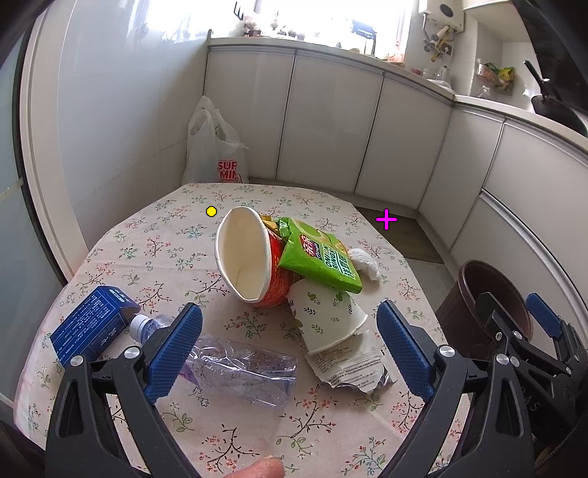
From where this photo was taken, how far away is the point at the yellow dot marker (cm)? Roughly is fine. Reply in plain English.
I'd estimate 45 cm.
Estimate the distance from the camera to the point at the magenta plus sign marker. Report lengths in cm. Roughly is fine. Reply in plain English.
It's about 113 cm away.
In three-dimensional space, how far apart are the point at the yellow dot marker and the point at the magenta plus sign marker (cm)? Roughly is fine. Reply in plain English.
Approximately 96 cm.
